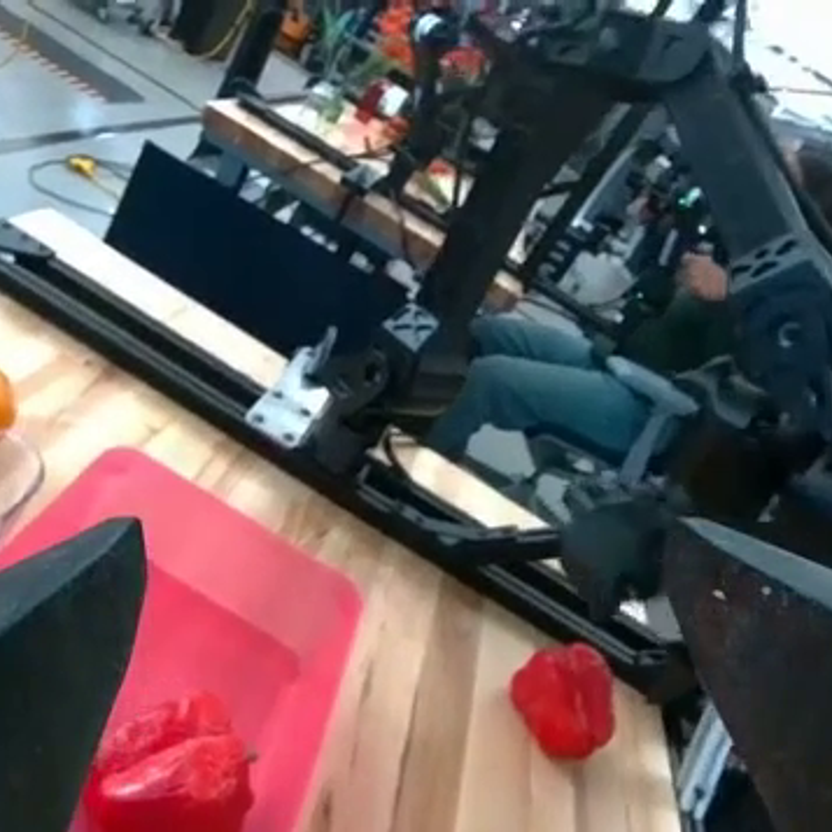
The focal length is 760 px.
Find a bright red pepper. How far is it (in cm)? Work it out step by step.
Location: (560, 684)
Edge pixels: (559, 649), (565, 759)
Size in the image = √((565 − 559)² + (759 − 649)²) = 110 px
Actual size ≈ 7.5 cm
Depth = focal length × actual size ÷ size in the image = 760 × 7.5 ÷ 110 = 51.8 cm
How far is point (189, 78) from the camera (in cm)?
502.6
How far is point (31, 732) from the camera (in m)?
0.075
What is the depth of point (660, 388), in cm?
187.0
